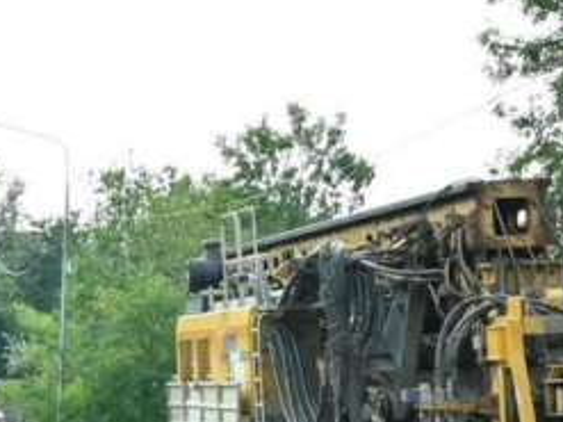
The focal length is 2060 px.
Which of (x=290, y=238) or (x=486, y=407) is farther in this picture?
(x=290, y=238)

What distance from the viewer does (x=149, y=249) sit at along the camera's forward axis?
64.9m

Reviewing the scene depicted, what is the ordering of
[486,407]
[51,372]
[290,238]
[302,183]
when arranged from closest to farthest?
[486,407]
[290,238]
[51,372]
[302,183]

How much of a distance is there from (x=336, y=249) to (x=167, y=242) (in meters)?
44.3

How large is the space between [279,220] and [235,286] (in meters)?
44.1

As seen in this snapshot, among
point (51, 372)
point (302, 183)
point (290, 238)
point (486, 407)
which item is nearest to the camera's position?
point (486, 407)

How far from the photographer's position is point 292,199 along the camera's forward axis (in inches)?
2727

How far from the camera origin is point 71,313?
61.6 meters

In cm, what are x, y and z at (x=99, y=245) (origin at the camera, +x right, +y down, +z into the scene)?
(-628, 118, 7097)

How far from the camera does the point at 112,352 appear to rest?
47.7m

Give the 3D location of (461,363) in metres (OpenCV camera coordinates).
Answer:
(1.59, 1.35, 18.40)

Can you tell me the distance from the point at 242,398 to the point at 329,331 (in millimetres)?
3073

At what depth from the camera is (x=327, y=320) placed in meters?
20.3

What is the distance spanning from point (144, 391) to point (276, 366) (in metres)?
25.2

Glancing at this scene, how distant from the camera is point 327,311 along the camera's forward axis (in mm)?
20201

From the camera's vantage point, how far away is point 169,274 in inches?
2391

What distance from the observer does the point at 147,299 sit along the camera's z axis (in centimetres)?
4699

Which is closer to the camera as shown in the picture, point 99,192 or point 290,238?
point 290,238

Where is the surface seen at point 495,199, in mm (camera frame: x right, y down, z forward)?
(1913, -100, 18709)

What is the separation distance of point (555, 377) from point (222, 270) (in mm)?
8593

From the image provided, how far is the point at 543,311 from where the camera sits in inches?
699

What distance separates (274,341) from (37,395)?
29.2 meters

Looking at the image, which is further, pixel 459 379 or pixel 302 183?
pixel 302 183
